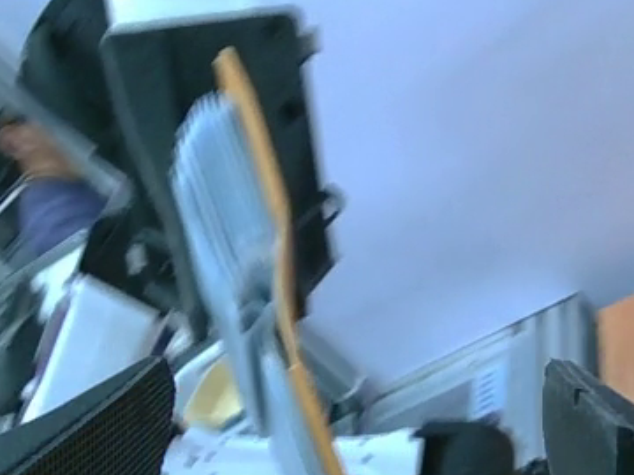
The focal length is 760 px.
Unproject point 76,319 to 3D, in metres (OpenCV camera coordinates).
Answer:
(-0.144, 0.050, 0.470)

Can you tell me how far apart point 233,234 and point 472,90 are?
52.6cm

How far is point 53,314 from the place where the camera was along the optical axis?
2.263 ft

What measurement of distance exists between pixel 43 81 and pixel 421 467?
334 millimetres

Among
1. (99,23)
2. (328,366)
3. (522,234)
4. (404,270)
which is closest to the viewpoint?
(99,23)

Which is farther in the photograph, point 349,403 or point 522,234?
point 349,403

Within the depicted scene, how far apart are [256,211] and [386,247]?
0.615m

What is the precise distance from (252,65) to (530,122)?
1.514 ft

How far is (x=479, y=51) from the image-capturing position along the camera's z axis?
0.661m

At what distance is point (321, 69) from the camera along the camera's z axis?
70.9 centimetres

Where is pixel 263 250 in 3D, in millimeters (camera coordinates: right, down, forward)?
(-13, 4, 195)

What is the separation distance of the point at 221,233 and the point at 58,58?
20.1cm

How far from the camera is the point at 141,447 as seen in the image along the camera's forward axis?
13.1cm

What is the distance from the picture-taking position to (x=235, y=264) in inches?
7.76

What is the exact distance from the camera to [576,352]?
716 millimetres

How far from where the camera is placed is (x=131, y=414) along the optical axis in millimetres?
126

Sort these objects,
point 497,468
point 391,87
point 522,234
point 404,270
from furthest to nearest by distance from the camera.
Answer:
point 404,270, point 522,234, point 391,87, point 497,468

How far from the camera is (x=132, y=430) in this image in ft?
0.413

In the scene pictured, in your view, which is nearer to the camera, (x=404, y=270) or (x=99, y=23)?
(x=99, y=23)

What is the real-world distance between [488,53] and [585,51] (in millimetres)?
82

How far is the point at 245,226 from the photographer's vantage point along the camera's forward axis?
0.657 ft

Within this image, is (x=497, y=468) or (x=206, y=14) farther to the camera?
(x=497, y=468)

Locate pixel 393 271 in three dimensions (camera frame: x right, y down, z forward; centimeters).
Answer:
(8.6, 3.8, 82.5)
